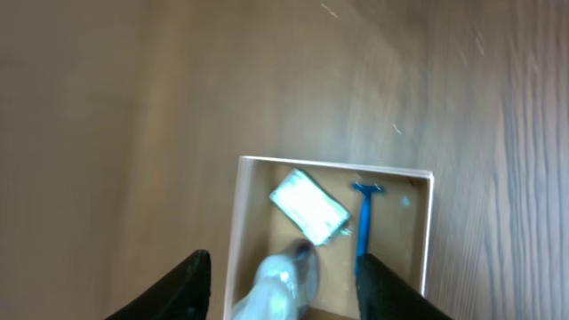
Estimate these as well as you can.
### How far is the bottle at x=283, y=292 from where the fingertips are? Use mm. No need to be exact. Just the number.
203

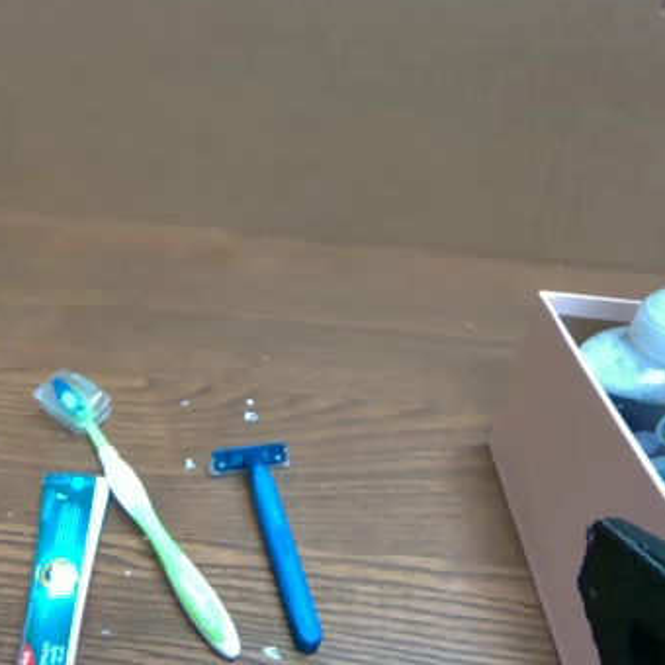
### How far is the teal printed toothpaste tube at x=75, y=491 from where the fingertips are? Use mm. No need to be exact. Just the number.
234

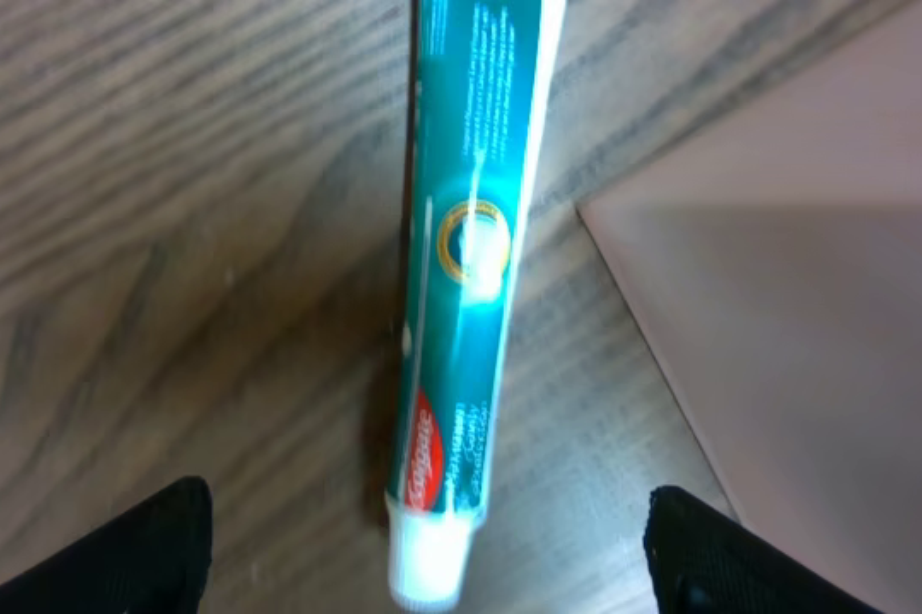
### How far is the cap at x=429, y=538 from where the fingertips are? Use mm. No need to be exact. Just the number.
27

